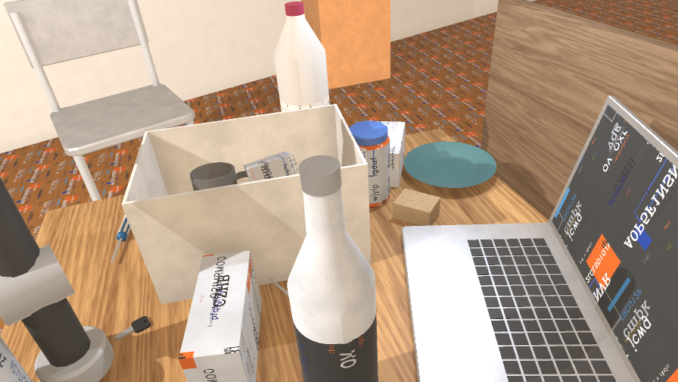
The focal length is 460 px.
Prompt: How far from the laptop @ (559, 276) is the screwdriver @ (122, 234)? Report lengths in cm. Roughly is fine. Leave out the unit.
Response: 66

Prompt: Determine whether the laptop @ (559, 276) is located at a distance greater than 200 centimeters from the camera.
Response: no

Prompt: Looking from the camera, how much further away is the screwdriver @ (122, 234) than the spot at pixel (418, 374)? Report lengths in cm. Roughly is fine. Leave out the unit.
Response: 24

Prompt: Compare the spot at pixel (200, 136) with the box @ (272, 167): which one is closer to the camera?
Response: box @ (272, 167)

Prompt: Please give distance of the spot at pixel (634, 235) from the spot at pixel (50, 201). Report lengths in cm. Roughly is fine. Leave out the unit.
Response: 227

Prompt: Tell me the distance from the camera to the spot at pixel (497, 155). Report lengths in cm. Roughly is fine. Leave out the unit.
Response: 105

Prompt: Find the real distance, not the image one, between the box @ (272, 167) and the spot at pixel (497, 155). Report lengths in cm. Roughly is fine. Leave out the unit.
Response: 61

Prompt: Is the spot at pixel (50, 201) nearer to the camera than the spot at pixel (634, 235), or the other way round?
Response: spot at pixel (634, 235)

